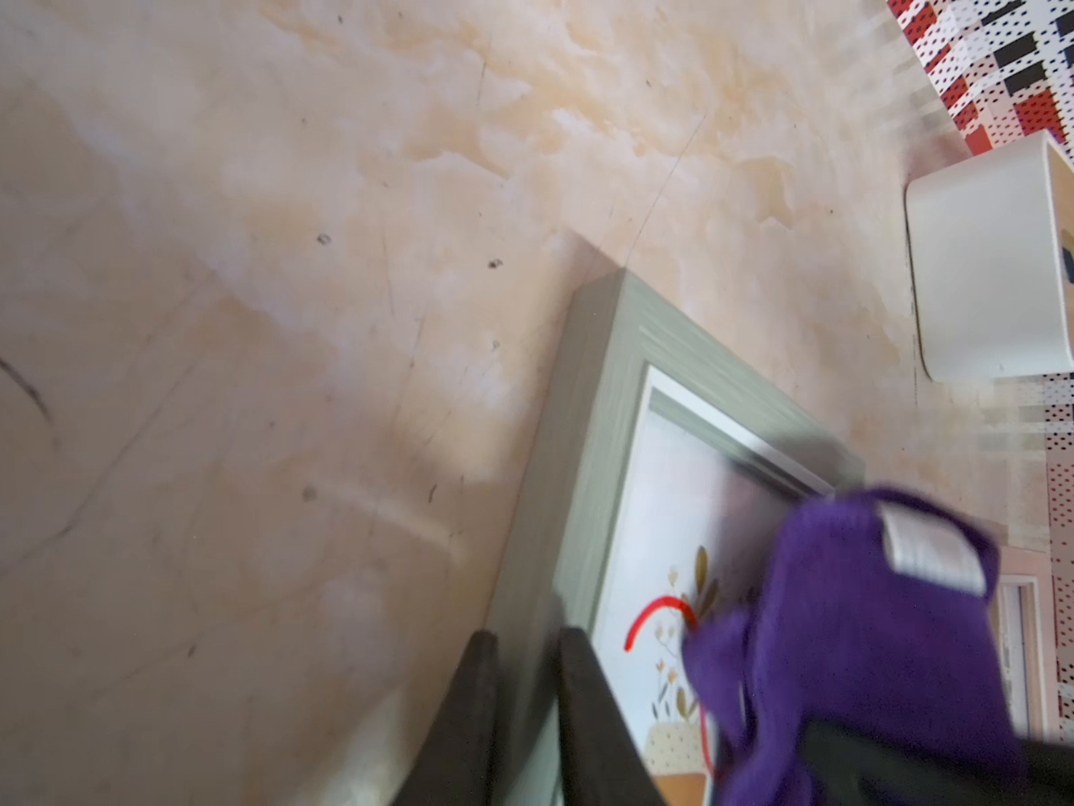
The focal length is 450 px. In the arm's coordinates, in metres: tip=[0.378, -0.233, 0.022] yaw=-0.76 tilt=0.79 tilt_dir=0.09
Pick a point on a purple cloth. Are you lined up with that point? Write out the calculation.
Purple cloth: at (850, 648)
Going straight down, the gripper lands at: (520, 652)
Offset right in the picture: about 0.089 m
Offset up in the picture: about -0.011 m
Picture right, in the arm's axes = (cos(yaw), sin(yaw)) = (cos(-0.76), sin(-0.76)) = (0.725, -0.689)
Picture up, in the arm's axes = (-sin(yaw), cos(yaw)) = (0.689, 0.725)
Move = offset right * picture right + offset up * picture up = 0.089 * (0.725, -0.689) + (-0.011) * (0.689, 0.725) = (0.057, -0.069) m
Goal = tip + move = (0.378, -0.233) + (0.057, -0.069) = (0.435, -0.302) m
Length of the move = sqrt(0.057^2 + (-0.069)^2) = 0.089 m
Lined up (within 0.02 m)? 0.089 >= 0.02, so no
